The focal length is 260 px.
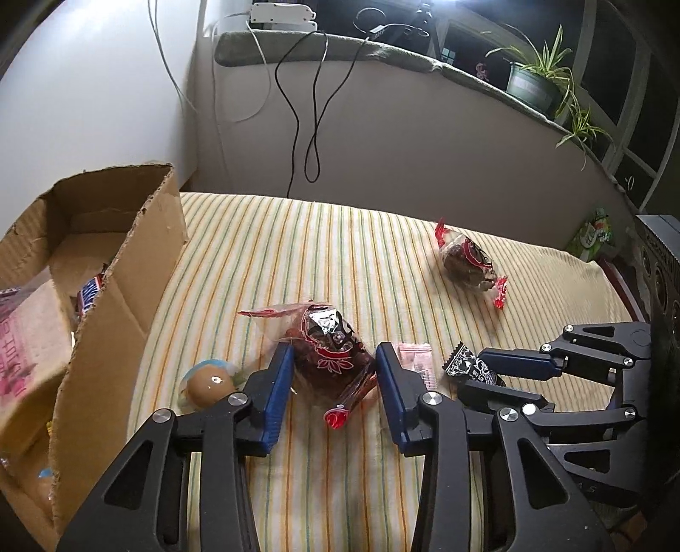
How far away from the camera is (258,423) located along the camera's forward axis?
0.231 feet

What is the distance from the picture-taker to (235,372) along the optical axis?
0.413 ft

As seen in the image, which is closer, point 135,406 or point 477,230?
point 135,406

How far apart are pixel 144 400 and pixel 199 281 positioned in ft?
0.29

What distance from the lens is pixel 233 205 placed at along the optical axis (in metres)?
0.22

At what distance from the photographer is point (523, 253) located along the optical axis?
10.11 inches

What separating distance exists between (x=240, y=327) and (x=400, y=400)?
10.4 centimetres

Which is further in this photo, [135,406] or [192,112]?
[192,112]

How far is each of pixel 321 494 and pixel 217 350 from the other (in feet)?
0.31

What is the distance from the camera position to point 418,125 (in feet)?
1.44

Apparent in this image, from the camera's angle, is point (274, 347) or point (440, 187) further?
point (440, 187)

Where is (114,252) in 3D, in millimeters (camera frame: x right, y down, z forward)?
(-180, -25, 157)

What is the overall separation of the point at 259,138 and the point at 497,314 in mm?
522

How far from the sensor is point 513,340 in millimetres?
173

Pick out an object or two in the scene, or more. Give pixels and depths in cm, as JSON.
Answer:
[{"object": "egg-shaped sweet", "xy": [211, 382], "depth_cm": 10.9}, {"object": "box", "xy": [123, 297], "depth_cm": 9.4}]

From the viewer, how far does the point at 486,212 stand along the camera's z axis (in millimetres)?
583

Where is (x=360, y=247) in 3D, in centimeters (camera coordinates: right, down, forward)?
(2.1, -2.8, 20.9)

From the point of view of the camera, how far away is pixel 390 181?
53.7cm
